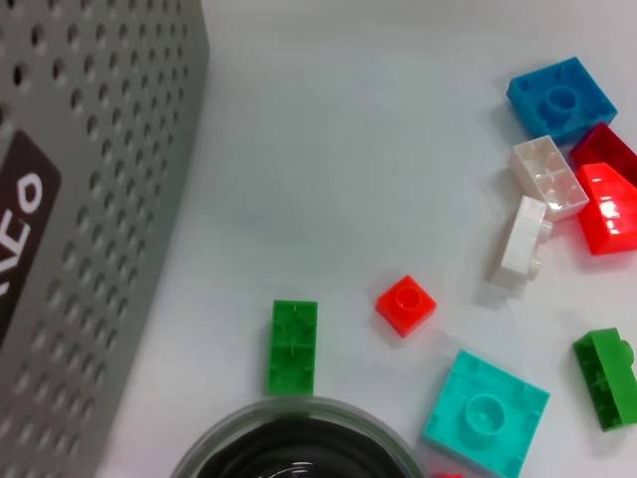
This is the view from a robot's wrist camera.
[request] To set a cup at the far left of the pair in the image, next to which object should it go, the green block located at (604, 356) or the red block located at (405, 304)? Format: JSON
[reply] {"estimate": "the red block"}
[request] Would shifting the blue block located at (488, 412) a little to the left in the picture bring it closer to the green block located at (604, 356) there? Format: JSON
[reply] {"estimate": "no"}
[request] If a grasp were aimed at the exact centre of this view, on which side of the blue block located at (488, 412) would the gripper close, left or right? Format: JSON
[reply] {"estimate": "left"}
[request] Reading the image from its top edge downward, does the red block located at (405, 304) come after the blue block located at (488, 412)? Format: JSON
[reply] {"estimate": "no"}
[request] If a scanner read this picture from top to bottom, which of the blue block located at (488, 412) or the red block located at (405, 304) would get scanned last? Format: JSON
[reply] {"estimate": "the blue block"}
